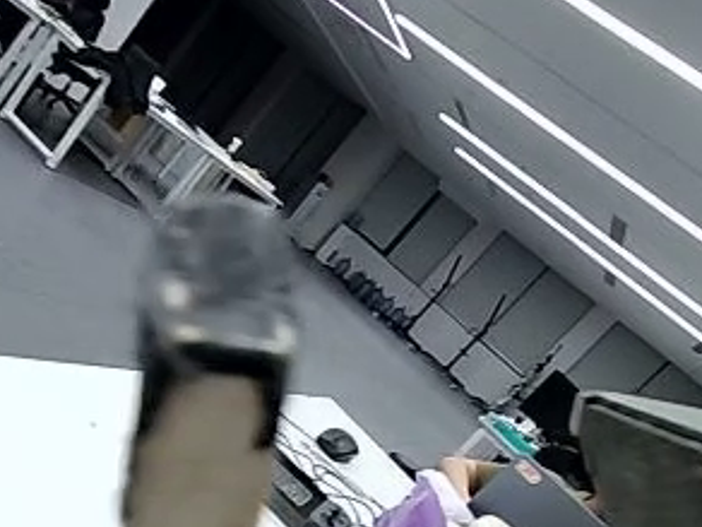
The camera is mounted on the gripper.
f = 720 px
(1) Give me the depth of pixel (203, 215).
A) 0.038 m
B) 0.075 m
C) 0.019 m
D) 0.010 m
Solution: B) 0.075 m
(2) Out of pixel (227, 297) and pixel (18, 403), which is closer in?
A) pixel (18, 403)
B) pixel (227, 297)
Solution: B) pixel (227, 297)
(3) From the camera, how far is pixel (145, 484)?
A) 0.069 m
B) 0.100 m
C) 0.033 m
D) 0.048 m
Solution: A) 0.069 m
(4) Estimate depth: pixel (270, 258).
A) 0.037 m
B) 0.141 m
C) 0.073 m
D) 0.275 m
Solution: C) 0.073 m
(5) Looking at this photo, what's the depth of pixel (655, 424)?
A) 0.083 m
B) 0.155 m
C) 0.289 m
D) 0.539 m
Solution: A) 0.083 m
(6) Camera distance of pixel (162, 465)?
A) 0.122 m
B) 0.038 m
C) 0.068 m
Solution: C) 0.068 m
(7) Now find how far pixel (270, 258) is from pixel (162, 465).
A) 0.012 m
B) 0.043 m
C) 0.007 m
D) 0.023 m
Solution: D) 0.023 m
(8) Pixel (18, 403) to pixel (227, 297), how far?
A) 0.262 m
B) 0.063 m
C) 0.533 m
D) 0.129 m
Solution: C) 0.533 m
